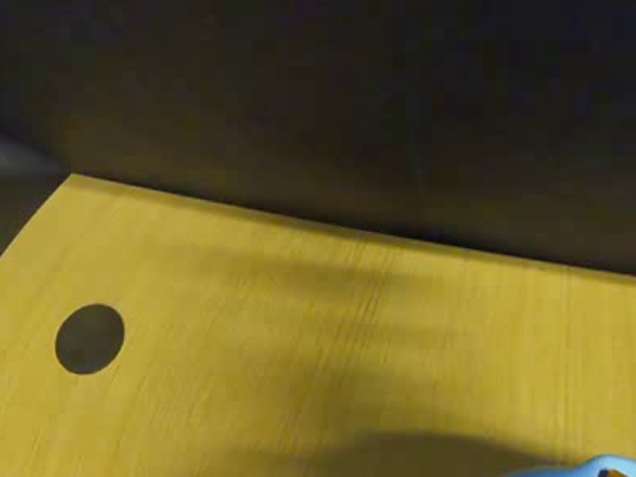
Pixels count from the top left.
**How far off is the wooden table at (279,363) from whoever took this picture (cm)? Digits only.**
28.3

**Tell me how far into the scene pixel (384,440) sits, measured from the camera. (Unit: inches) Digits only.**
9.5

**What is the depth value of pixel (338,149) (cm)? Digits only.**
23.3

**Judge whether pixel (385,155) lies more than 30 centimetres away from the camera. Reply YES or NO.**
NO

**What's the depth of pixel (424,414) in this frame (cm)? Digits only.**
24.7

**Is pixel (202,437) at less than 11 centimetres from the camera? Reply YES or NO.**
NO

